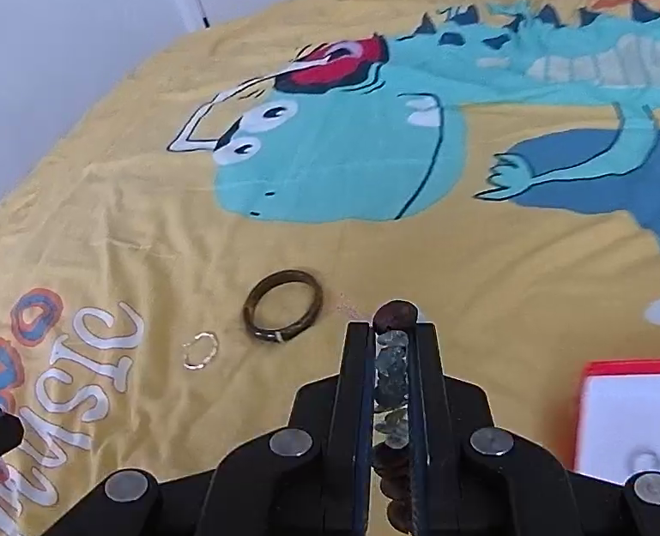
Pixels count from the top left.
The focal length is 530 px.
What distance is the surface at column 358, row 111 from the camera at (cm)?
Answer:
67.0
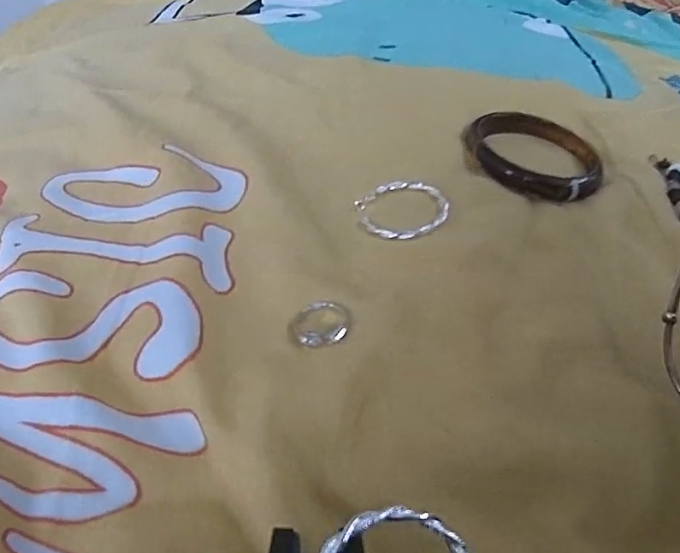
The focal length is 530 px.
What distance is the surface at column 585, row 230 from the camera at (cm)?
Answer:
22.5
